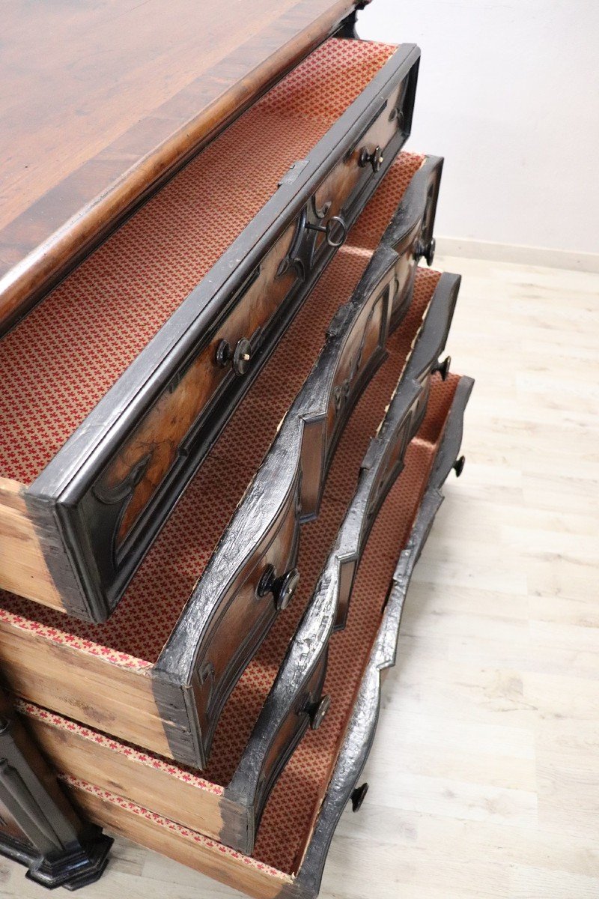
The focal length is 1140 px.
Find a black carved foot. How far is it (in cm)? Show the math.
Position in the image: (73, 864)
Endpoints: (30, 879), (109, 849)
Size in the image = √((109 − 30)² + (879 − 849)²) = 85 px
Actual size ≈ 15.1 cm
Distance = focal length × actual size ÷ size in the image = 1140 × 15.1 ÷ 85 = 202.5 cm
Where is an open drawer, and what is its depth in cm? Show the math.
Position in the image: (301, 664)
Endpoints: (162, 812), (449, 277)
Size in the image = √((449 − 162)² + (812 − 277)²) = 607 px
Actual size ≈ 91.7 cm
Distance = focal length × actual size ÷ size in the image = 1140 × 91.7 ÷ 607 = 172.2 cm
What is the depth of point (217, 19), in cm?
181.1
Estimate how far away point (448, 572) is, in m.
2.593
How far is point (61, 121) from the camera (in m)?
1.509
